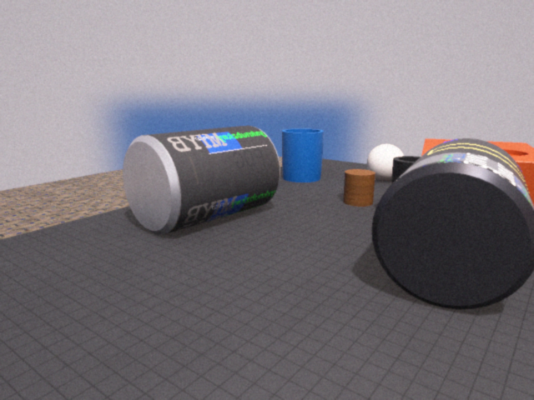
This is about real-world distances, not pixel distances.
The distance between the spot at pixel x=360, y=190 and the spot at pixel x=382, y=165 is 0.098 m.
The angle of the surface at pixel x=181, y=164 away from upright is 32°.
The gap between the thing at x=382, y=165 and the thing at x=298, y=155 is 0.052 m.
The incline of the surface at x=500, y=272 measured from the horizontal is 90°.
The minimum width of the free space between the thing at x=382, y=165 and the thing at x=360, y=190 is 0.071 m.
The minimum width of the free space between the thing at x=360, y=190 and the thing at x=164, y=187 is 0.069 m.
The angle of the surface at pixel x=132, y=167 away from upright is 0°.
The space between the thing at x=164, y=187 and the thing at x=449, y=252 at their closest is 0.104 m.
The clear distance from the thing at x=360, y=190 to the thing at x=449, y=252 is 0.072 m.
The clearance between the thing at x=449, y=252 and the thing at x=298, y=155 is 0.176 m.
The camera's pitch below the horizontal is 16°.
